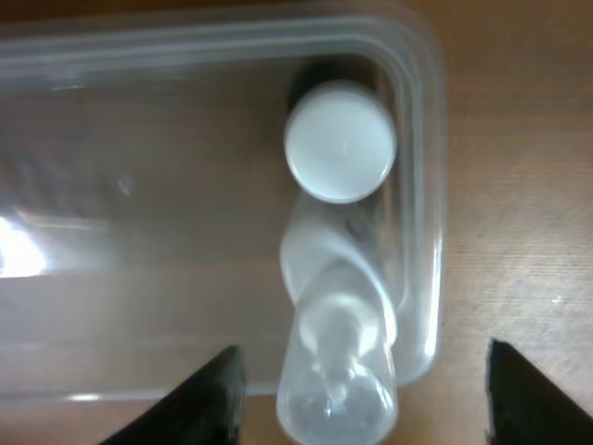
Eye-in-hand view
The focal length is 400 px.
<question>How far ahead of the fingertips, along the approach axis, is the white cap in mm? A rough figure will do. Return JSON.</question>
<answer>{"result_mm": 32}</answer>
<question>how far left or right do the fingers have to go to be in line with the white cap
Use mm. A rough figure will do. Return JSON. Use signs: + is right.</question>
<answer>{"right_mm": -3}</answer>
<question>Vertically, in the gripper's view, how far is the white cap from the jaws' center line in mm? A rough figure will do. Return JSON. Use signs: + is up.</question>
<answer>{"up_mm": 50}</answer>
